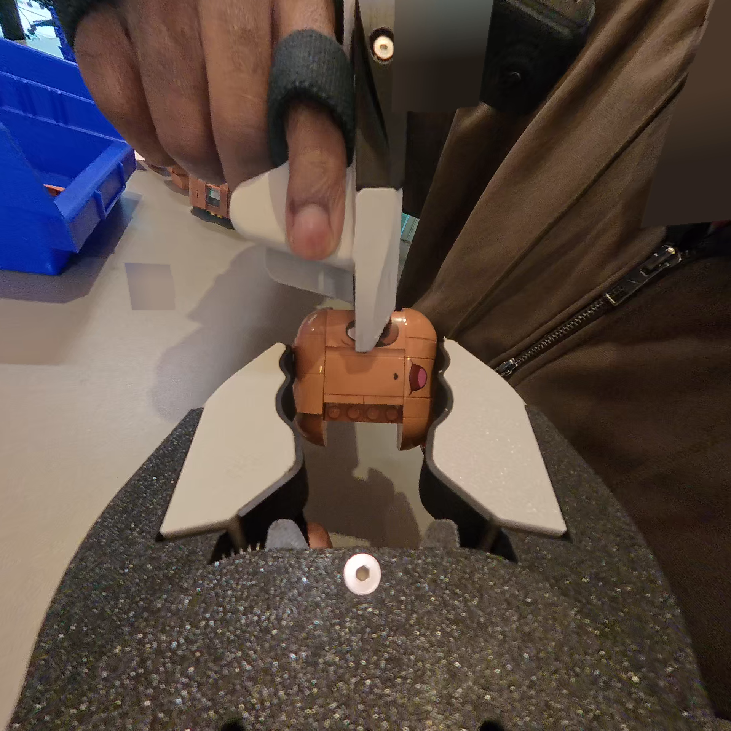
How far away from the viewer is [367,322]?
114mm

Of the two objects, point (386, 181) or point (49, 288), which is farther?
point (49, 288)

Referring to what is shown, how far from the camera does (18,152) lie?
0.556ft

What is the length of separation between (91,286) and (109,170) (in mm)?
118

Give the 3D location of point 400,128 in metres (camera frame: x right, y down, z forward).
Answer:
(0.011, -0.075, 0.097)

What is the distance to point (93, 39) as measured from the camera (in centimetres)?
9.9

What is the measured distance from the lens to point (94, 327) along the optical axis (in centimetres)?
21.2

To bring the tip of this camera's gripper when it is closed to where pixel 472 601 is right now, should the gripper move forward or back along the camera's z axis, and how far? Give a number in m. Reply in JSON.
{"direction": "back", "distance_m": 0.097}

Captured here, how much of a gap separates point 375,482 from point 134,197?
0.41 metres

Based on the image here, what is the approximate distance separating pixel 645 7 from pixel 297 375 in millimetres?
297

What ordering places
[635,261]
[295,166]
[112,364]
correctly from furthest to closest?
[112,364]
[635,261]
[295,166]

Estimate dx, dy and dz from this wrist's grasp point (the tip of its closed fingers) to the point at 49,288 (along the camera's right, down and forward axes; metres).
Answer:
(-0.228, -0.046, 0.078)

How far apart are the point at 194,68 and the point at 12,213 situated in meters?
0.19

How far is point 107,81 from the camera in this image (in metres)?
0.10

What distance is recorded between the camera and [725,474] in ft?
0.44

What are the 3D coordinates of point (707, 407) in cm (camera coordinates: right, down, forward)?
(15.9, 1.9, 14.3)

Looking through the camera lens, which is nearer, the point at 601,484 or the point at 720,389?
the point at 601,484

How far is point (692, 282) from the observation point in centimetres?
15.2

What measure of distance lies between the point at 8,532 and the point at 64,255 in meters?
0.20

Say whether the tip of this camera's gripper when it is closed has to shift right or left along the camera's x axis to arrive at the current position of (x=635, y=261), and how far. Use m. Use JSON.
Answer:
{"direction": "right", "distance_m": 0.151}

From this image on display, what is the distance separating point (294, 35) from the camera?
0.09m

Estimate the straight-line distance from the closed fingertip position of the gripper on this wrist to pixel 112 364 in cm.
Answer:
17.0

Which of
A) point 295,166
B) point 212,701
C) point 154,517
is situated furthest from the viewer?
point 295,166

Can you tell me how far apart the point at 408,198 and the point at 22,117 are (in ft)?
1.26

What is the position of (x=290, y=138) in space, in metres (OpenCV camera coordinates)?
(-0.024, -0.074, 0.100)

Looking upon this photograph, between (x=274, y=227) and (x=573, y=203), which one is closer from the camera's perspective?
(x=274, y=227)

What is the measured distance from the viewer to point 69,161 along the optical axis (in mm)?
322
